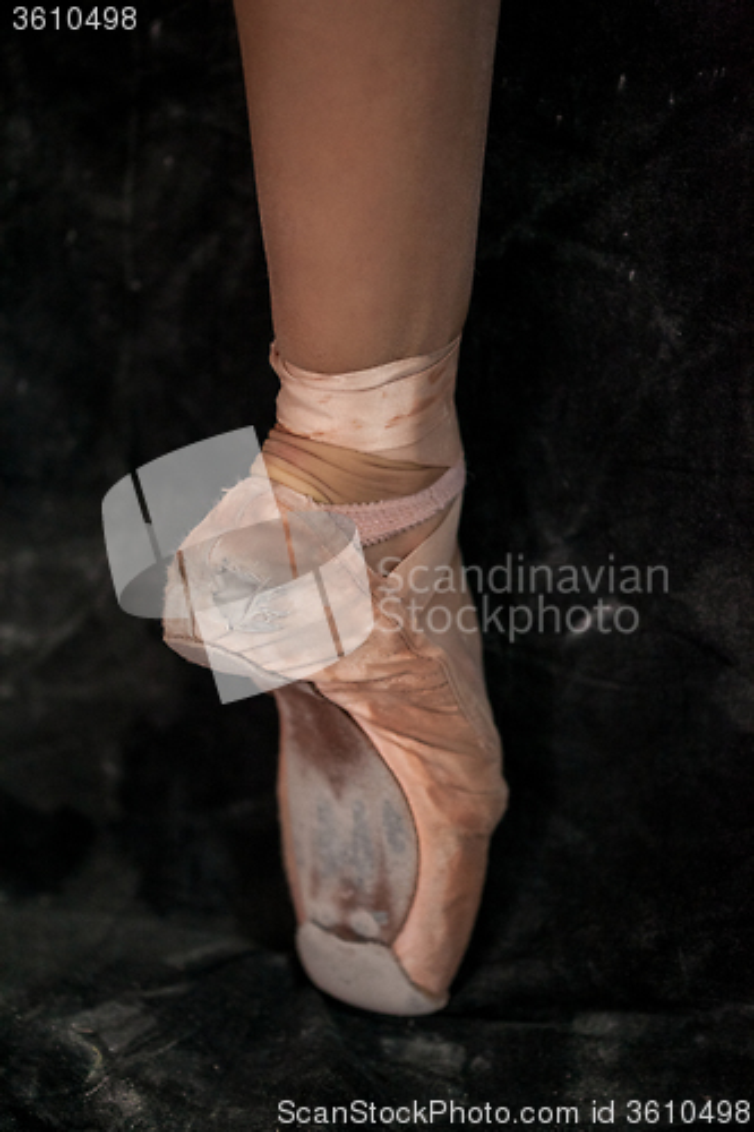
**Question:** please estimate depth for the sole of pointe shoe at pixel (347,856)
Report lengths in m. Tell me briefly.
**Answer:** It's 0.527 m away.

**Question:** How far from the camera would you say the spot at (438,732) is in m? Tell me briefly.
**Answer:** Its depth is about 0.499 m.

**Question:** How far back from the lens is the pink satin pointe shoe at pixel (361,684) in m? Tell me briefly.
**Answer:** I'd say 0.475 m.

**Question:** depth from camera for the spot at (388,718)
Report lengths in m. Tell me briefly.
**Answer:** It's roughly 0.491 m from the lens.

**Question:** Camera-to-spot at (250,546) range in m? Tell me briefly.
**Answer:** Depth: 0.425 m.

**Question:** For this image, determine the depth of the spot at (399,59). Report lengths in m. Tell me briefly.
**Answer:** Its depth is about 0.401 m.

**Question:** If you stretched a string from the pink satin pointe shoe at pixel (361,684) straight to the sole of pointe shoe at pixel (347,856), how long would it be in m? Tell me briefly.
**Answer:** The distance is about 0.087 m.

